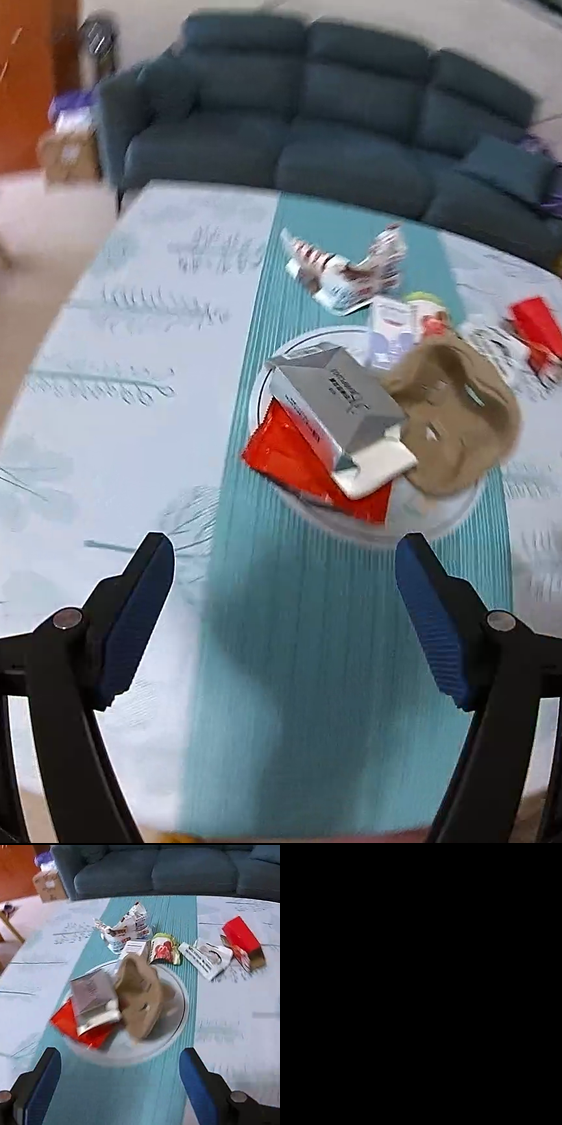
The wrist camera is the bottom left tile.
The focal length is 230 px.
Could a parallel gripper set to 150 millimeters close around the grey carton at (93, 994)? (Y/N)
Y
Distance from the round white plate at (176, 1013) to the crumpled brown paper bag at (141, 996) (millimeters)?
roughly 61 millimeters
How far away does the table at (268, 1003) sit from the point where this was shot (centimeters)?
Looks like 29.6 centimeters.
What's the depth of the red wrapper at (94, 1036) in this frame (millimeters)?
Looks like 306 millimeters.
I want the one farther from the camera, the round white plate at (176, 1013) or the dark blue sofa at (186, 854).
The dark blue sofa is the farther one.
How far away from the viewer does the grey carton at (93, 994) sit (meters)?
0.328 meters, roughly.
